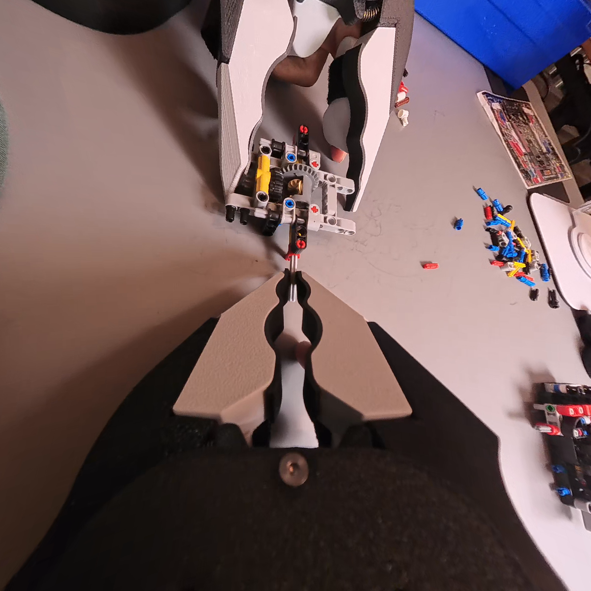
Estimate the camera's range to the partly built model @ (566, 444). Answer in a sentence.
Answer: The depth of the partly built model @ (566, 444) is 210 millimetres.
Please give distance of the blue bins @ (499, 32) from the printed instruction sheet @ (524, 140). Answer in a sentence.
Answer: distance from the blue bins @ (499, 32) to the printed instruction sheet @ (524, 140) is roughly 160 millimetres
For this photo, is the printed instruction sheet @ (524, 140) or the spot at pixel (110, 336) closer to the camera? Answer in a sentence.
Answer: In this photo, of the printed instruction sheet @ (524, 140) and the spot at pixel (110, 336), the one closer to the camera is the spot at pixel (110, 336).
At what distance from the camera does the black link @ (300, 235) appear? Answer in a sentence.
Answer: The black link @ (300, 235) appears at a camera distance of 149 millimetres.
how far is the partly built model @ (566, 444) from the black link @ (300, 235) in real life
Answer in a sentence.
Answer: Between the black link @ (300, 235) and the partly built model @ (566, 444), the distance is 284 millimetres.
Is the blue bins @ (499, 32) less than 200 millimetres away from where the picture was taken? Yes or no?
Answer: no
